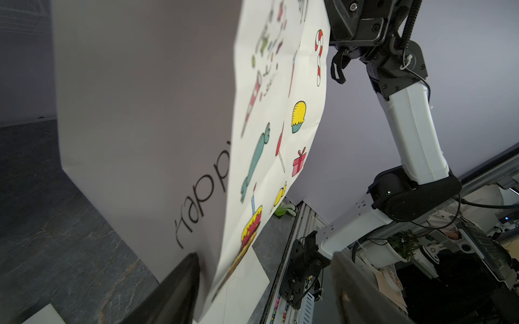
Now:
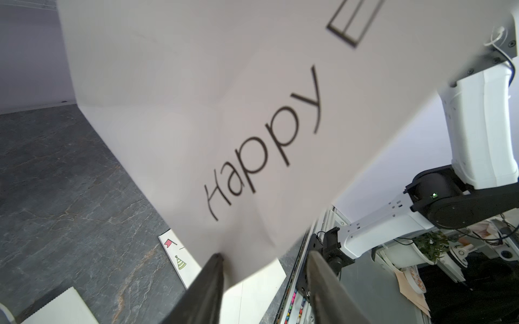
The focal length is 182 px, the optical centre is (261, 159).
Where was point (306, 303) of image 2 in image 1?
[290, 307]
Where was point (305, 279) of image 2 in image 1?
[288, 284]
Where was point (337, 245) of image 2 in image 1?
[315, 248]
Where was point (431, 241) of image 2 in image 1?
[403, 240]
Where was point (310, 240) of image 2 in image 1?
[293, 246]
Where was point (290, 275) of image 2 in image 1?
[273, 281]
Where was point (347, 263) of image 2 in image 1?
[326, 264]
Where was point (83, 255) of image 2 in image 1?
[61, 271]
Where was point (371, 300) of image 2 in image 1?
hidden
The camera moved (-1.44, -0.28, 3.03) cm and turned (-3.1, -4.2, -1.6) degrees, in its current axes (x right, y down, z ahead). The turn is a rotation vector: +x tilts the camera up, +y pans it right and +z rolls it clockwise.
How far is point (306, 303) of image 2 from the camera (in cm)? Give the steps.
Same point in image 1: (290, 307)
Lens distortion: small, but non-square pixels can throw off triangulation
Depth ~ 47.7 cm
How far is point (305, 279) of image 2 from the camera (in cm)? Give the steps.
Same point in image 1: (288, 284)
Lens distortion: small, but non-square pixels can throw off triangulation
Depth ~ 50.9 cm
